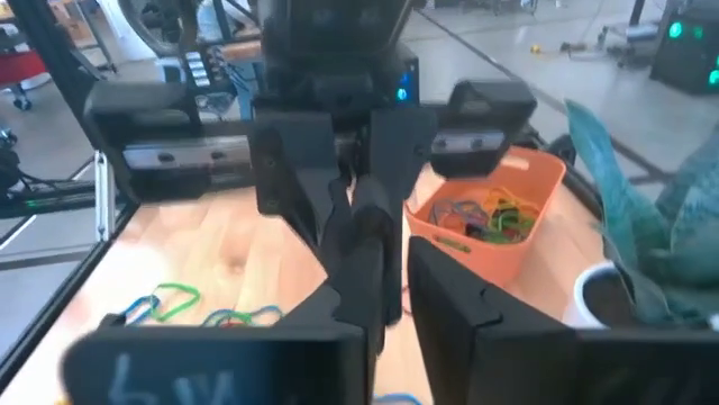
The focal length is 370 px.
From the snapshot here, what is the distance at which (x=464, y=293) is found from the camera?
0.072m

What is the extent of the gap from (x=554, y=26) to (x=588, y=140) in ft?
16.120

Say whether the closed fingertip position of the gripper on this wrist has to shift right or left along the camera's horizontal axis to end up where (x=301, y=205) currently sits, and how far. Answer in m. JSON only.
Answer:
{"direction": "left", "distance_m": 0.033}

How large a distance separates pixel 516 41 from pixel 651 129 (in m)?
2.167

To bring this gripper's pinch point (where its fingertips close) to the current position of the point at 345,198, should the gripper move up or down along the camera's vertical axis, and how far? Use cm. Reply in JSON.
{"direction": "up", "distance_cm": 1.9}

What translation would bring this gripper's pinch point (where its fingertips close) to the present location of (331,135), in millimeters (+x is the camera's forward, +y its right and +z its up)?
(33, -21, 44)

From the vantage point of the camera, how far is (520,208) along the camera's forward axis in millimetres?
503

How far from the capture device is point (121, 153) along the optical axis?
0.141 m

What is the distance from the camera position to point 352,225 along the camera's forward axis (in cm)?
12.7

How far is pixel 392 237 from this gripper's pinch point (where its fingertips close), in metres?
0.016

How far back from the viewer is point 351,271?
82 mm

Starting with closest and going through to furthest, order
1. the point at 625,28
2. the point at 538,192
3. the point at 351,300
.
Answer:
1. the point at 351,300
2. the point at 538,192
3. the point at 625,28

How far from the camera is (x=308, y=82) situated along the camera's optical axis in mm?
150

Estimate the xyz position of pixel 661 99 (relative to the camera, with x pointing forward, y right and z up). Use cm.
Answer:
(261.3, 219.7, 72.9)

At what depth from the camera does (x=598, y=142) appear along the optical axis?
0.267m

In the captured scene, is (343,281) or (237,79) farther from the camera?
(237,79)

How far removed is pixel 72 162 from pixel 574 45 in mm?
4483

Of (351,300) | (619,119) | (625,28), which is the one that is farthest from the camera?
(625,28)

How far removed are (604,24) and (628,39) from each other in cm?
65.2

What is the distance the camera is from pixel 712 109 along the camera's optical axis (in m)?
2.393

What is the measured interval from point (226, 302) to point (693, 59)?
3634 millimetres

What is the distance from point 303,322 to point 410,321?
0.356 meters

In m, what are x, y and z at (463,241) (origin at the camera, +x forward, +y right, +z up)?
(0.377, 0.109, -0.042)

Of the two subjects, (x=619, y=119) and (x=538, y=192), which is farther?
(x=619, y=119)

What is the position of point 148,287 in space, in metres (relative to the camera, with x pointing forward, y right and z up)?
(0.482, -0.278, -0.116)

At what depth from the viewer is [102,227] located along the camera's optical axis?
58.6 cm

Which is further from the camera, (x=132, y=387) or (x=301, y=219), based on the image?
(x=301, y=219)
